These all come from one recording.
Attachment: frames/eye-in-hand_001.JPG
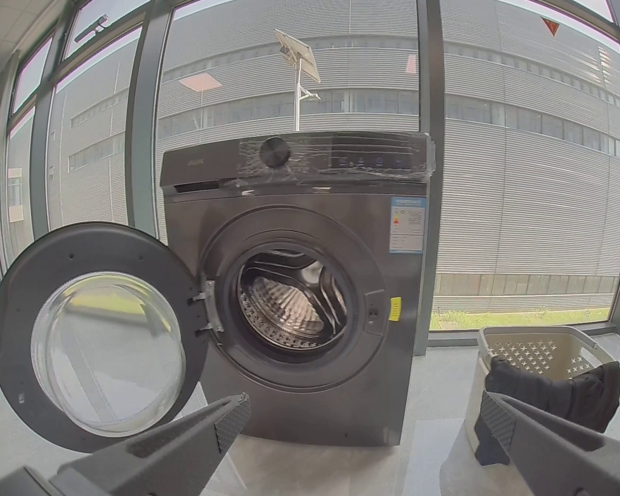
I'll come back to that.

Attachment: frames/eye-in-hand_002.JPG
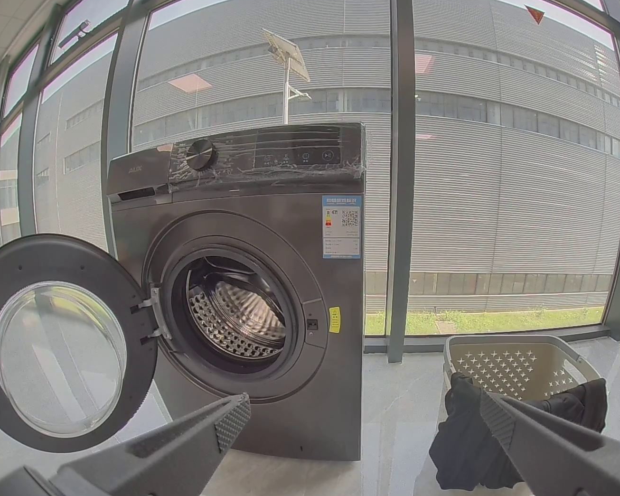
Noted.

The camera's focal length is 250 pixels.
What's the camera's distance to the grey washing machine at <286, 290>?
The grey washing machine at <286, 290> lies at roughly 0.472 metres from the camera.
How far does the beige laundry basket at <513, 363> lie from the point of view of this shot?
The estimated depth of the beige laundry basket at <513, 363> from the camera is 0.507 metres.
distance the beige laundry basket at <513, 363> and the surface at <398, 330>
Going straight from the beige laundry basket at <513, 363> to the surface at <398, 330> covers 0.501 metres.
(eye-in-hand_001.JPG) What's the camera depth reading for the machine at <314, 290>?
The machine at <314, 290> has a depth from the camera of 0.554 metres.
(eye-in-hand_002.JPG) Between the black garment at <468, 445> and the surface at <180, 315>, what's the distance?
Measured point to point, the black garment at <468, 445> and the surface at <180, 315> are 0.682 metres apart.
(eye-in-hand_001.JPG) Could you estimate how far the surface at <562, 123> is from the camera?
From the lens, the surface at <562, 123> is about 0.782 metres away.
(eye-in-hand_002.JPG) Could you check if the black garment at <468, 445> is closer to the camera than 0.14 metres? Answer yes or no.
No
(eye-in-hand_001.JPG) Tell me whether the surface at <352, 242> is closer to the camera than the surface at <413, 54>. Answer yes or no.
Yes
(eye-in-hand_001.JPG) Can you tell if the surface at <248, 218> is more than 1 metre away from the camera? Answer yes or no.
No
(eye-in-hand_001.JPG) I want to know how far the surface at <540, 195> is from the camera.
Seen from the camera, the surface at <540, 195> lies at a depth of 0.889 metres.
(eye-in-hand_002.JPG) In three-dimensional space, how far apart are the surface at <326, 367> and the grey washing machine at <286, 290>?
Taking depth into account, the surface at <326, 367> and the grey washing machine at <286, 290> are 0.184 metres apart.
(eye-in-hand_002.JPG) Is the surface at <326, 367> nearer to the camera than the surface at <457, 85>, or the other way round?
Out of the surface at <457, 85> and the surface at <326, 367>, closest to the camera is the surface at <326, 367>.
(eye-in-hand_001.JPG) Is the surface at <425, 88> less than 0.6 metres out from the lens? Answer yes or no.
No
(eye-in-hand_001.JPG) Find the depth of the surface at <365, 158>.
The range from the camera to the surface at <365, 158> is 0.437 metres.
